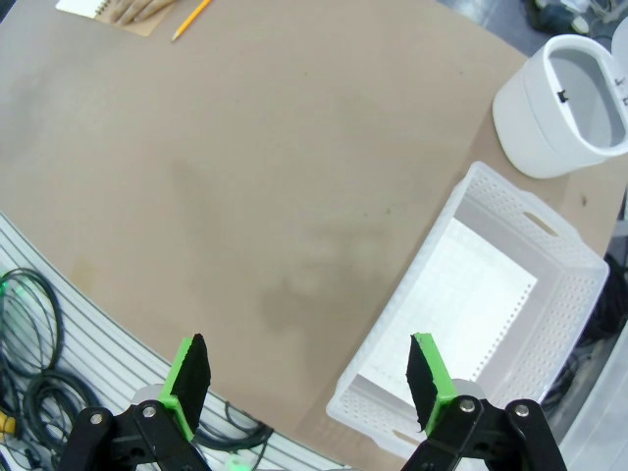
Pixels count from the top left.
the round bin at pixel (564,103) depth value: 10.4 inches
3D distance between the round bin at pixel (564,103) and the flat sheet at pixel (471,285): 8.9 inches
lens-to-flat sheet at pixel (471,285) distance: 15.2 inches
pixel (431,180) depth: 15.5 inches
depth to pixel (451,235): 15.3 inches
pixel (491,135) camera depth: 15.4 inches
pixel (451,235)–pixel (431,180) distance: 2.7 inches
